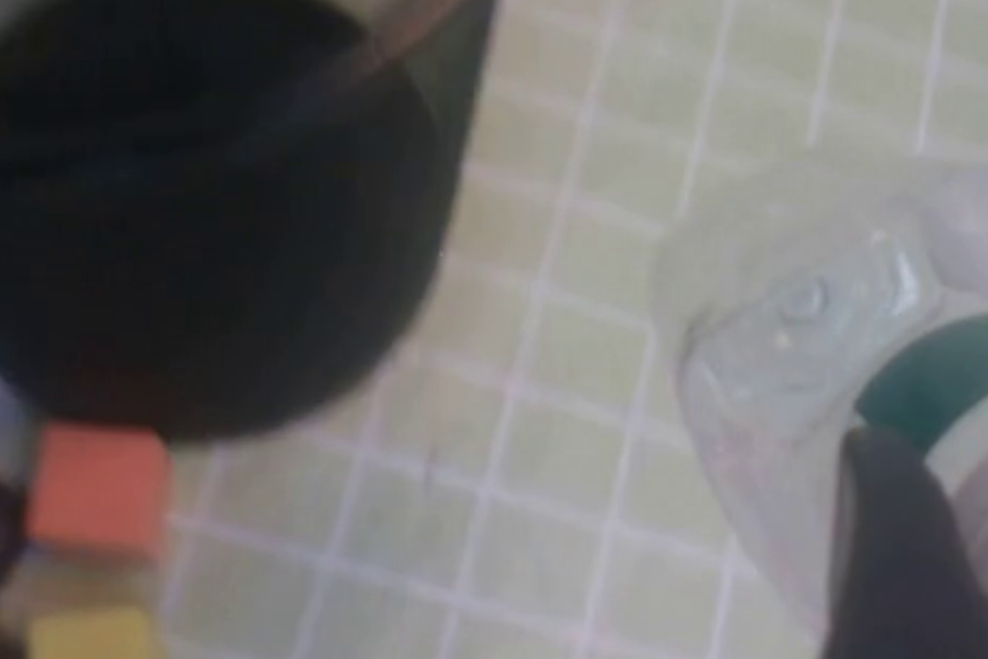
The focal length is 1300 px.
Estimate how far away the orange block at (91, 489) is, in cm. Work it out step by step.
Physical size ≈ 4.3 cm
Opposite edges: (33, 483), (165, 497)
Size in pixels = √((165 − 33)² + (497 − 483)²) = 133 px
Depth = focal length × physical size ÷ size in pixels = 1300 × 4.3 ÷ 133 = 42.0 cm
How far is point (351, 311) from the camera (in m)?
0.470
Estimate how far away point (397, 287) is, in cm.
48.4
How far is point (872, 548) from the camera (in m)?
0.096
